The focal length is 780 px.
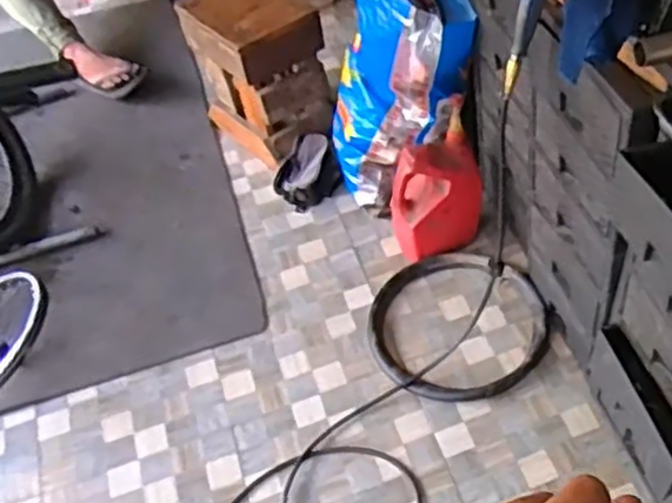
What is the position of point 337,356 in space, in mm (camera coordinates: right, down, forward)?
(8, 236, 1751)

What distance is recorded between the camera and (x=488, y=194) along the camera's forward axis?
1.941 m

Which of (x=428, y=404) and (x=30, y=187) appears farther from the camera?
(x=30, y=187)

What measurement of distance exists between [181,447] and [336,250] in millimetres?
598

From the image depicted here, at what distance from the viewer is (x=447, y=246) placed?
1.872 m

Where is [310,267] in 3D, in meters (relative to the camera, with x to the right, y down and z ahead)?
(-0.056, 0.041, 1.955)

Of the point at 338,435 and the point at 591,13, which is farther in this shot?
the point at 338,435

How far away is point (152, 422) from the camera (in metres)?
1.734

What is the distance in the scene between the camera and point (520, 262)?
1793 millimetres

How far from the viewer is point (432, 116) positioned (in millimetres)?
1866

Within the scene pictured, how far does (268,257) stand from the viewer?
1.972 metres

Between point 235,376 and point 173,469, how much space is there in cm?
23.1

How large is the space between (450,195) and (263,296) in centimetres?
50.5

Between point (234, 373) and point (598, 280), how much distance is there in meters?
0.831

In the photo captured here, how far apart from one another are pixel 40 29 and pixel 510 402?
174.5cm

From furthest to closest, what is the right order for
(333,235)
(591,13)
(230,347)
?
(333,235) > (230,347) > (591,13)

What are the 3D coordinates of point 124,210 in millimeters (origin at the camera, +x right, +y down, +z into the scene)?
(-520, -99, 2114)

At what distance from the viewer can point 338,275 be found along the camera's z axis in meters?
1.911

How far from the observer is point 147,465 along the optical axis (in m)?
1.665

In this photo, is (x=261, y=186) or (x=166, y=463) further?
(x=261, y=186)

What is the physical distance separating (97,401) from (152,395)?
0.116m

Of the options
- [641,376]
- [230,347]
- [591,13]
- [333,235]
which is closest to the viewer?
[591,13]

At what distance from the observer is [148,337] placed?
1.882 meters
